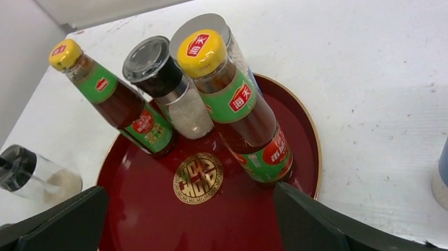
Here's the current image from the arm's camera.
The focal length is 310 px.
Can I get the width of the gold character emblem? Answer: I'd estimate 7.0 cm.
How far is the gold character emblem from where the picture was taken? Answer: It's roughly 38.6 cm from the lens.
